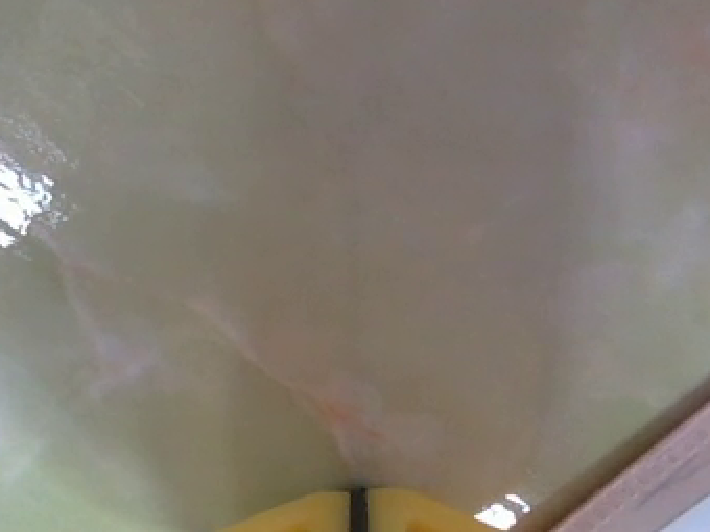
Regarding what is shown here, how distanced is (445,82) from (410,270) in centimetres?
1.9

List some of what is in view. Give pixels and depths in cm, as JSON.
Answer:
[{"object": "glossy table", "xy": [207, 103], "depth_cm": 7.2}]

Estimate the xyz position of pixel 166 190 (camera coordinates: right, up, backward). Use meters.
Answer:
(-0.017, 0.007, -0.075)

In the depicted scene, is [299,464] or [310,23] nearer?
[310,23]

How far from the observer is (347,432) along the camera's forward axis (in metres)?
0.09

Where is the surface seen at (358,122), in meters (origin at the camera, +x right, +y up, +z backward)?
(0.000, 0.013, -0.073)

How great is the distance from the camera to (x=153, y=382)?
0.278 ft

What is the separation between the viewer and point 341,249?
3.08 inches

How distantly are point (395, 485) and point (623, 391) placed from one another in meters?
0.03

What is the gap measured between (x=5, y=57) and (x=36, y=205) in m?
0.01

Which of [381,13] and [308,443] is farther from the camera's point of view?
[308,443]

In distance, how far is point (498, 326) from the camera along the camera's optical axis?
3.24 inches

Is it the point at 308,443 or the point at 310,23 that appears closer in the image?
the point at 310,23

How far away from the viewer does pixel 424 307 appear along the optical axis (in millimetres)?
81

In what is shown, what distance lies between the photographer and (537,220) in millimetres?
77

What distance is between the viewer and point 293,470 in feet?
0.30

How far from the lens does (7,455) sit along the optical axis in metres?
0.09
